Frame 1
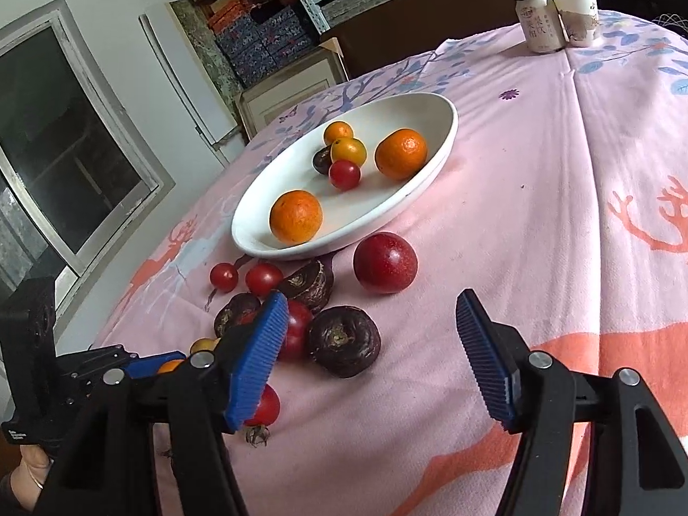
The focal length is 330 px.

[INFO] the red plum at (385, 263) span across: 4 centimetres
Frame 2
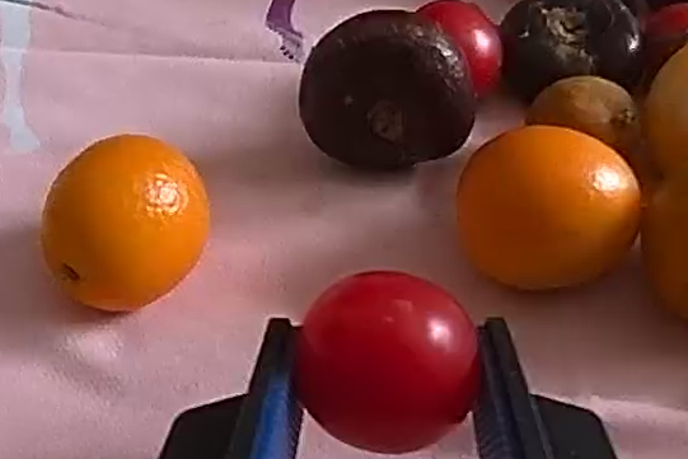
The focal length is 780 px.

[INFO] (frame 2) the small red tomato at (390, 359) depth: 10 centimetres
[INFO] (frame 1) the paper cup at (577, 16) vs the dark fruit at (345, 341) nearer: The dark fruit
